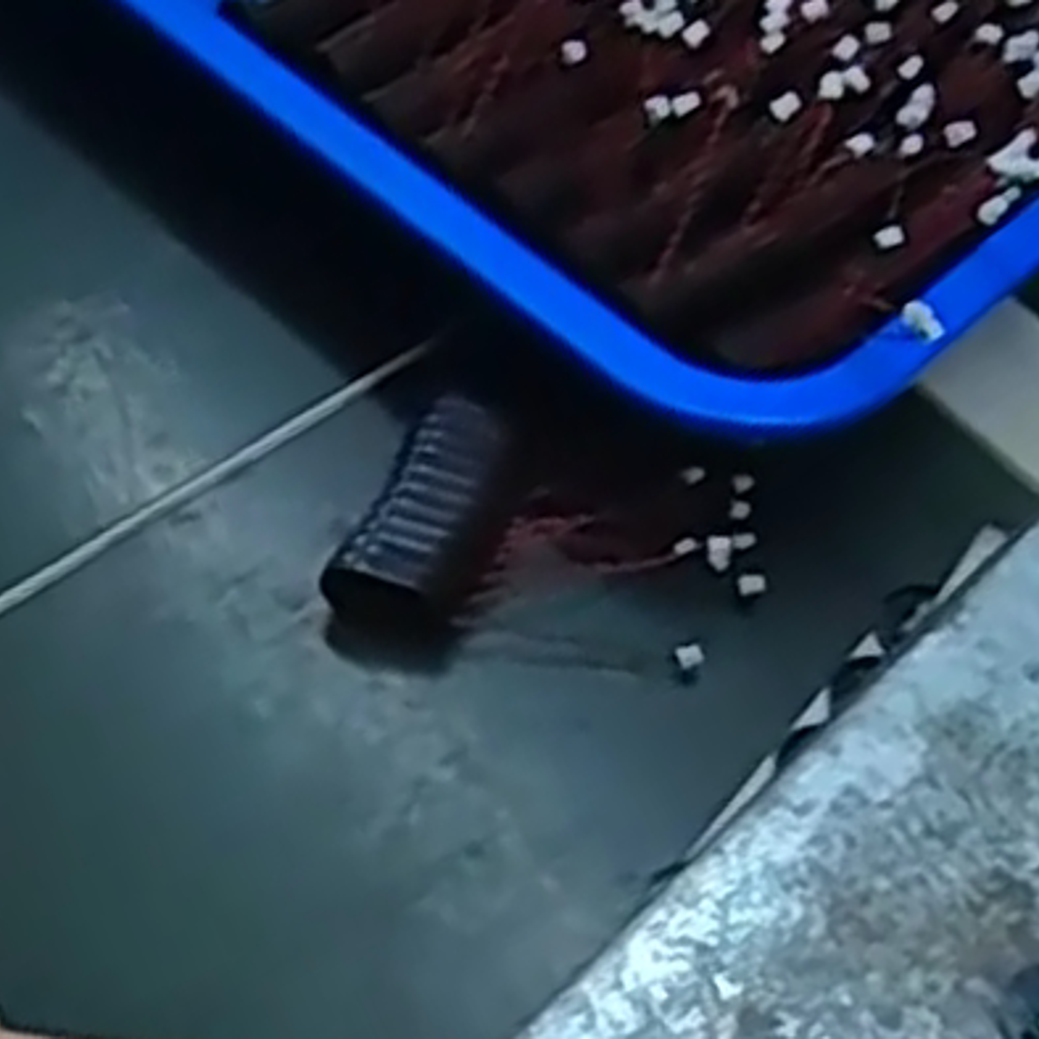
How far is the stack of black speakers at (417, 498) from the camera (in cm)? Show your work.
Endpoints: (497, 411), (364, 623)
Physical span ≈ 5.5 cm
Span in the image = √((497 − 364)² + (623 − 411)²) = 250 px
Focal length ≈ 1780 px
Distance from the camera = focal length × physical span / span in the image = 1780 × 5.5 / 250 = 39.2 cm
